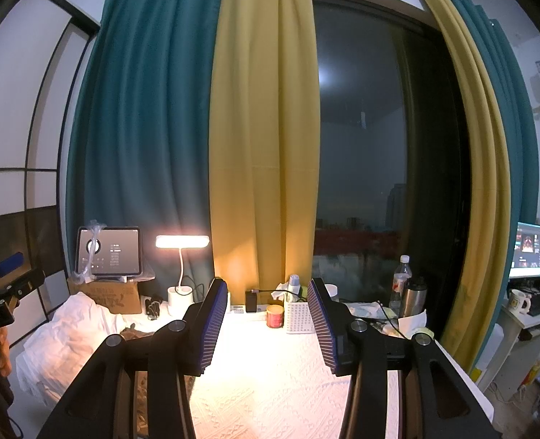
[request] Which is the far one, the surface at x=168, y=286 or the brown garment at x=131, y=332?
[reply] surface at x=168, y=286
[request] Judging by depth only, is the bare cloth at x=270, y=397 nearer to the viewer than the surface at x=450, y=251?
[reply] Yes.
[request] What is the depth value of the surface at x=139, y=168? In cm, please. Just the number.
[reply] 62.5
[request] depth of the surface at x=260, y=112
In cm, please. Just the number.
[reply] 59.8
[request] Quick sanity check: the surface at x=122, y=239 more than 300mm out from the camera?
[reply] Yes.
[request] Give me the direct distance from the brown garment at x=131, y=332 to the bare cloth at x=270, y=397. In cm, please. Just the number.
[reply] 40.5
